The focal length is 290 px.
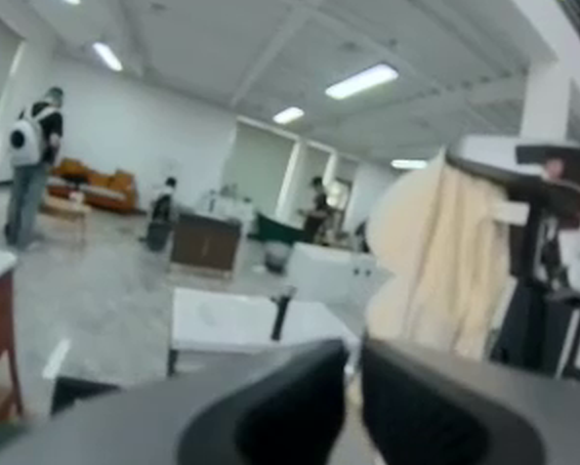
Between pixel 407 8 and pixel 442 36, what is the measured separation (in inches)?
16.43

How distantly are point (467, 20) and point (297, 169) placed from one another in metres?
3.54

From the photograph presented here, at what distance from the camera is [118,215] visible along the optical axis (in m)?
5.06

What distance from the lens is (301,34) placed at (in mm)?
2593

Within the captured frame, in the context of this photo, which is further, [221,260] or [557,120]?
[221,260]

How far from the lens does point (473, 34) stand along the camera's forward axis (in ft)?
5.55

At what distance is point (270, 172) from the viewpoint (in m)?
5.20

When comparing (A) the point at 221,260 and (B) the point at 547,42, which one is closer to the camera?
(B) the point at 547,42

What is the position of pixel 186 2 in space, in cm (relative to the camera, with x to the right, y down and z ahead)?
(-116.3, -228.4, 248.0)

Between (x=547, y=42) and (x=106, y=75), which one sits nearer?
(x=547, y=42)

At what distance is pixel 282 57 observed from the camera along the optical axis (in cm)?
327.1

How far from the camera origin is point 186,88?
15.808ft

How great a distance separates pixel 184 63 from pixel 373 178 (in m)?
3.59

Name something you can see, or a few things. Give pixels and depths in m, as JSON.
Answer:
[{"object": "garment", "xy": [440, 258], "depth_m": 0.188}]

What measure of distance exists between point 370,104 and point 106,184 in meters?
4.68

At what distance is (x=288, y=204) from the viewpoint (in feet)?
16.33

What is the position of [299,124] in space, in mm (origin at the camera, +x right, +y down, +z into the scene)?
(130, -1834, 4785)

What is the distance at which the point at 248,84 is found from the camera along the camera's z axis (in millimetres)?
4078
